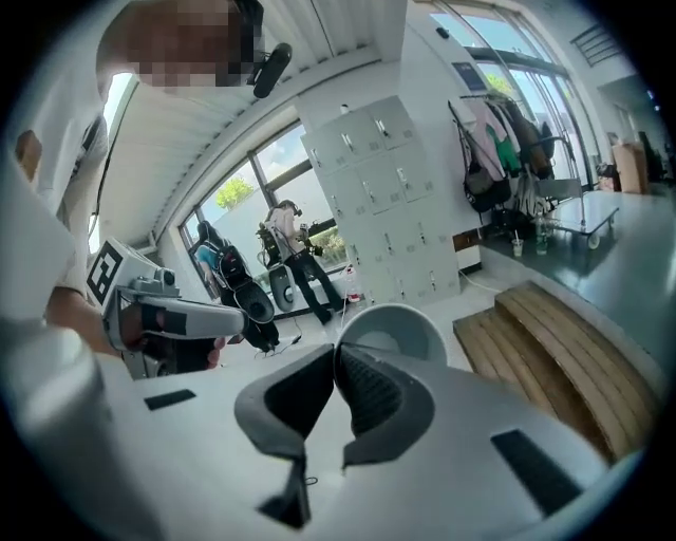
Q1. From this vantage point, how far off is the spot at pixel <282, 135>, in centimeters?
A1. 185.4 cm

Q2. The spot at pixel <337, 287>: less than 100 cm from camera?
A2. no

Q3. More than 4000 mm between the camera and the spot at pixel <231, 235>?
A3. no

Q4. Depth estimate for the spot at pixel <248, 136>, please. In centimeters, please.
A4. 163.4 cm

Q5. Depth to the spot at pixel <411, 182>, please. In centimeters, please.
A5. 112.3 cm

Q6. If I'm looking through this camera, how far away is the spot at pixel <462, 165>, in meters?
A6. 1.278 m

